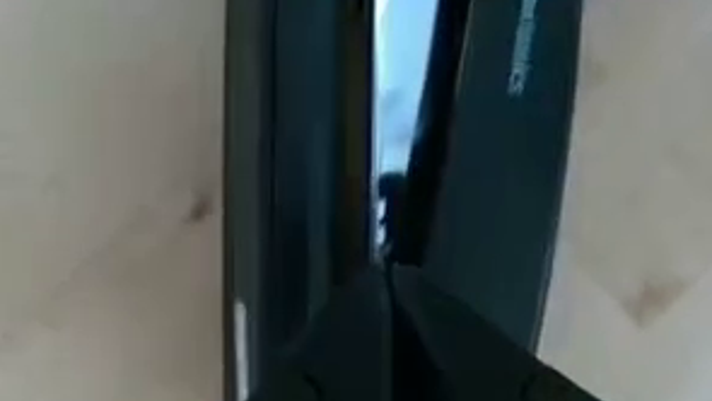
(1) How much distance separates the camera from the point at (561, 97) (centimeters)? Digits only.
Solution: 14.1
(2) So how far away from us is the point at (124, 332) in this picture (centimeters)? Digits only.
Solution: 14.8
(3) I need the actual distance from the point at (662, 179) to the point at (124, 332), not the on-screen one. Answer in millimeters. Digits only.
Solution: 116
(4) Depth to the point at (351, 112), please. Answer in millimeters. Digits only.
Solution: 131
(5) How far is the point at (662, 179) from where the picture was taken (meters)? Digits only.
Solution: 0.172
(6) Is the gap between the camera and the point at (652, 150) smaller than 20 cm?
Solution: Yes.
